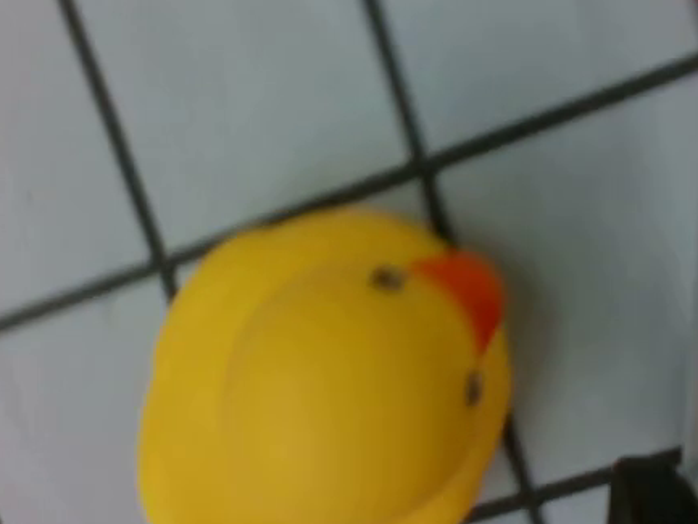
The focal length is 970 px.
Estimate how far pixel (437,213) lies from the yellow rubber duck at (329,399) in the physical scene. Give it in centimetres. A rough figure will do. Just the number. 5
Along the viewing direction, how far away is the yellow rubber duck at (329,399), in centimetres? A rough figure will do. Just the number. 10
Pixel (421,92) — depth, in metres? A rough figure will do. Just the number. 0.14
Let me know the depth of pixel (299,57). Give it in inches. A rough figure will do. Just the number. 6
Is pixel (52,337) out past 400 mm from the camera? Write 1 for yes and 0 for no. 0
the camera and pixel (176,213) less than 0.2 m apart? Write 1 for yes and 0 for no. 1
